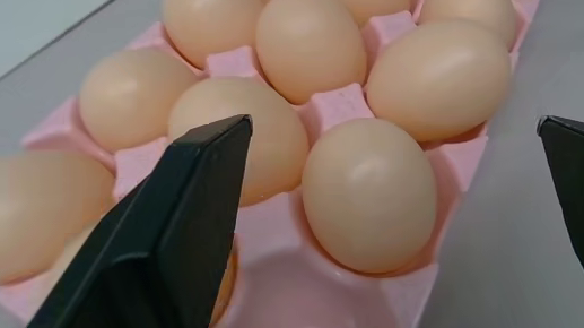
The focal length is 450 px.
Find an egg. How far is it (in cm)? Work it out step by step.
Position in the image: (369, 195)
Opposite edges: (351, 120), (389, 272)
Span in the image = sqrt((389 - 351)^2 + (272 - 120)^2) = 157 px
Real span: about 4.3 cm
Depth = focal length * real span / span in the image = 450 * 4.3 / 157 = 12.3 cm
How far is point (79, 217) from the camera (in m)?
0.122
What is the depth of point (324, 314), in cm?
12.4
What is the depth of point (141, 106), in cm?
13.7
